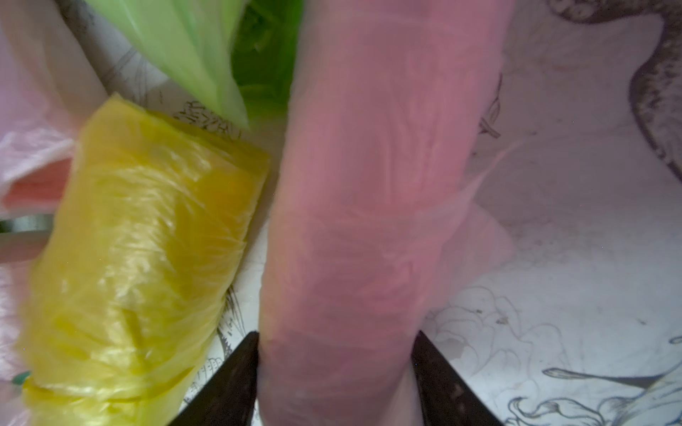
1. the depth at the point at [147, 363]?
8.5 cm
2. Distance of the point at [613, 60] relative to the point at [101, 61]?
20.3 cm
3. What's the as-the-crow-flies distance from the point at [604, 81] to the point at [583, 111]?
1.0 cm
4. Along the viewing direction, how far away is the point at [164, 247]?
7.4 cm
